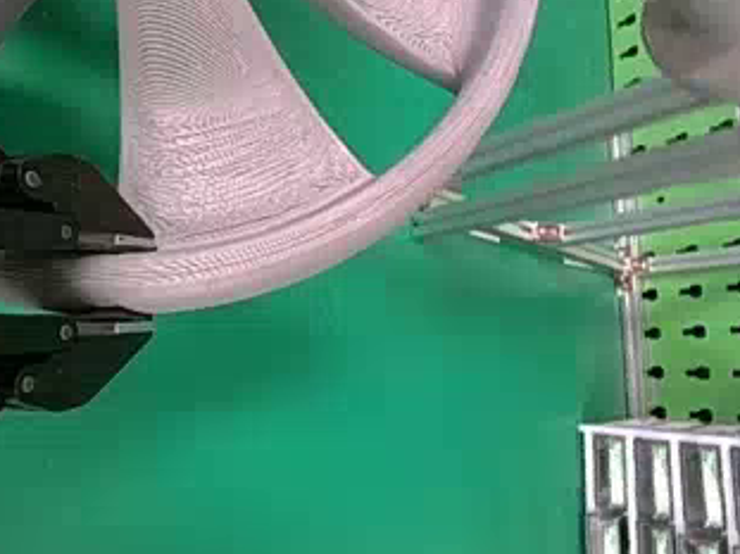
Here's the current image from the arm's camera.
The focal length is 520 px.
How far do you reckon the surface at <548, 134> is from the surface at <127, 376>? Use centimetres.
29.3 centimetres
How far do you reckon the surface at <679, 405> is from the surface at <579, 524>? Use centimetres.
21.2 centimetres
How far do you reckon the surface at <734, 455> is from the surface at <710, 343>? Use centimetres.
19.5 centimetres
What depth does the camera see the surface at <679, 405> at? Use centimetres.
63.7 centimetres
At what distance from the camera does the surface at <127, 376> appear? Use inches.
10.3 inches
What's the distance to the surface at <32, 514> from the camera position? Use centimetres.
22.7 centimetres
